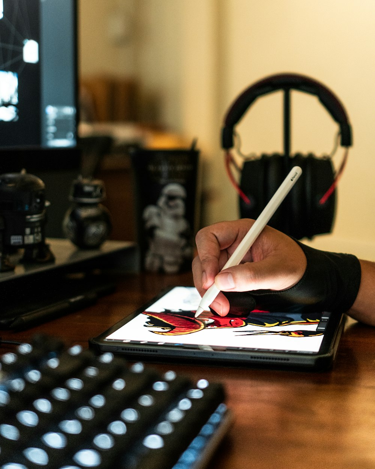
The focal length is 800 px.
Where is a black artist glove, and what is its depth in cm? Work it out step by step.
Position in the image: (311, 288)
Opposite edges: (230, 308), (360, 272)
Size in pixels = √((360 - 230)² + (308 - 272)²) = 135 px
True size ≈ 13.2 cm
Depth = focal length · true size / size in pixels = 800 · 13.2 / 135 = 78.2 cm
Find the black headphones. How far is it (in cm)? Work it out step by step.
Position in the image: (276, 166)
Opposite edges: (277, 75), (300, 238)
Size in pixels = √((300 - 277)² + (238 - 75)²) = 165 px
True size ≈ 20.4 cm
Depth = focal length · true size / size in pixels = 800 · 20.4 / 165 = 98.9 cm
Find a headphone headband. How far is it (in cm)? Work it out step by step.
Position in the image: (286, 86)
Opposite edges: (232, 104), (339, 102)
Size in pixels = √((339 - 232)² + (104 - 102)²) = 107 px
True size ≈ 13.7 cm
Depth = focal length · true size / size in pixels = 800 · 13.7 / 107 = 102.4 cm
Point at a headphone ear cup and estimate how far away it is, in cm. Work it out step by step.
Position in the image: (252, 187)
Opposite edges: (250, 217), (255, 159)
Size in pixels = √((255 - 250)² + (217 - 159)²) = 58 px
True size ≈ 7.2 cm
Depth = focal length · true size / size in pixels = 800 · 7.2 / 58 = 99.3 cm
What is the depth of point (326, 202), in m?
0.975
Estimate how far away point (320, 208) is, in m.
0.973
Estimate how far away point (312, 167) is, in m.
0.982
